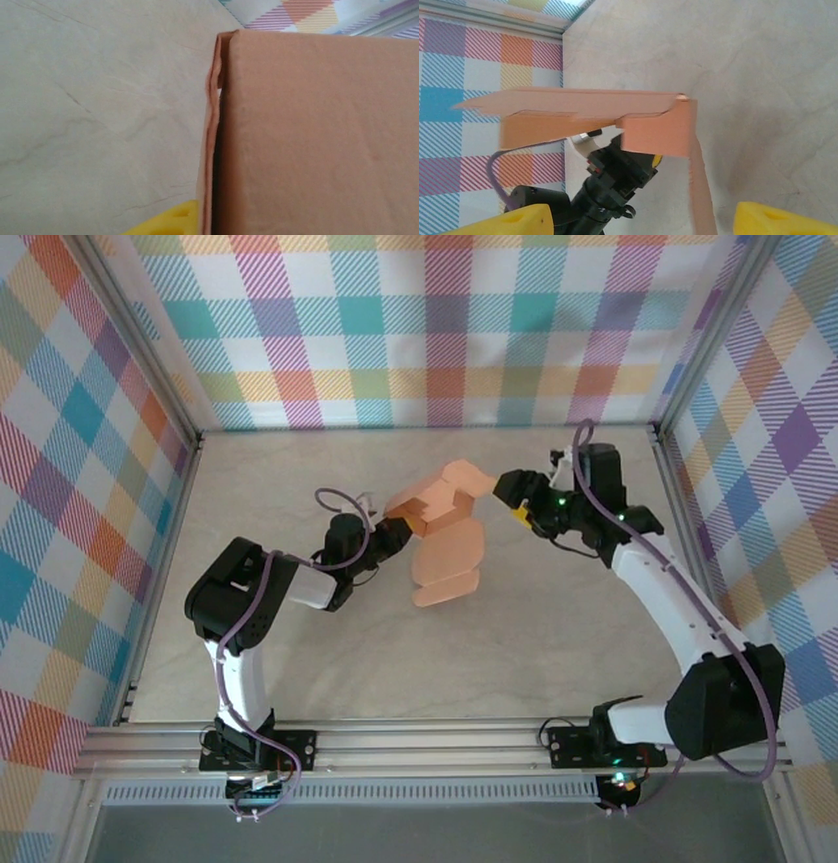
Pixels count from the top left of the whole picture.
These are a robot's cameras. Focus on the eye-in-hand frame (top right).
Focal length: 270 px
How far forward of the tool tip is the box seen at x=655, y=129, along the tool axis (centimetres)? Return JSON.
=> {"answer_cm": 8.8}
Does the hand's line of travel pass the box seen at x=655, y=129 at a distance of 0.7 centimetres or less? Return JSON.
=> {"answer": false}
